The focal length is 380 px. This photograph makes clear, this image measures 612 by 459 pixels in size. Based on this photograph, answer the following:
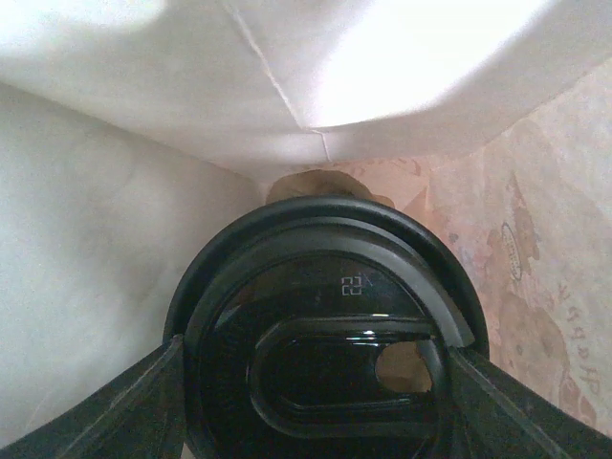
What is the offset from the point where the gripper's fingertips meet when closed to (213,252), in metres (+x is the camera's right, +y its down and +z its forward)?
(-0.027, -0.027, 0.005)

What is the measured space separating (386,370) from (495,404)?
3.1 centimetres

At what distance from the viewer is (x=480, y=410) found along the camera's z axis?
61 mm

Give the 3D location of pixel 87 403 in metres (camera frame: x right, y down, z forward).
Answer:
(-0.036, 0.029, 0.062)

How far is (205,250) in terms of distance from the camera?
0.331ft

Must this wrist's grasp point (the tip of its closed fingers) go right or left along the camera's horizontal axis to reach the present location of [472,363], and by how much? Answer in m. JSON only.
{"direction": "right", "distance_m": 0.032}

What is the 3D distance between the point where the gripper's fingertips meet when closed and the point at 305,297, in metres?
0.02

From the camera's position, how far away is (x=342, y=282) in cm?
9.3

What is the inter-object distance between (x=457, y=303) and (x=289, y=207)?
52 mm

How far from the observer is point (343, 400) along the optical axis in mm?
93

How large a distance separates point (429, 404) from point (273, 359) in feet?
0.12

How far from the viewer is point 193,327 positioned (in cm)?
9.1

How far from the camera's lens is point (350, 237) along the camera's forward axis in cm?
9.1

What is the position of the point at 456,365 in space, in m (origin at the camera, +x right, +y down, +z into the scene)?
(0.032, 0.028, 0.077)

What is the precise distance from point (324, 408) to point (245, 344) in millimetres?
25

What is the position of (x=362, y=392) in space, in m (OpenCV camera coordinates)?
(0.015, 0.040, 0.092)

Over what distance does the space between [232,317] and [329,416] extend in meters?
0.03

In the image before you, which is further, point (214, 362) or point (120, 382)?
point (214, 362)

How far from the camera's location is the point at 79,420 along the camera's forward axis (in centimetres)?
5.9

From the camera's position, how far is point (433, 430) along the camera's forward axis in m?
0.08

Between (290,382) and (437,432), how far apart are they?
0.116 ft

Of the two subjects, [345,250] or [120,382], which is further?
[345,250]

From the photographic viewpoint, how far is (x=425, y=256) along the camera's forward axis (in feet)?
0.34
